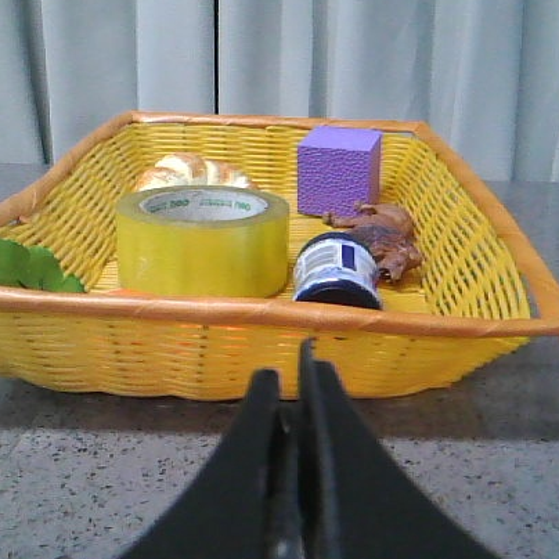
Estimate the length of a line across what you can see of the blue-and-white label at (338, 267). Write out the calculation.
True size ~ 4.4 cm
Opposite edges: (295, 267), (377, 267)
Size in pixels = 377 - 295 = 82 px
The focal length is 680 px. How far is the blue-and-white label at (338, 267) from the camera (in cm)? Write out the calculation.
Depth = focal length * true size / size in pixels = 680 * 4.4 / 82 = 36.5 cm
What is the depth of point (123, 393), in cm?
31.1
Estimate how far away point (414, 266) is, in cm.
44.1
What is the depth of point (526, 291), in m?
0.313
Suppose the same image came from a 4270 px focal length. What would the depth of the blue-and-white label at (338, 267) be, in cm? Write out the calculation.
Depth = focal length * true size / size in pixels = 4270 * 4.4 / 82 = 229.1 cm
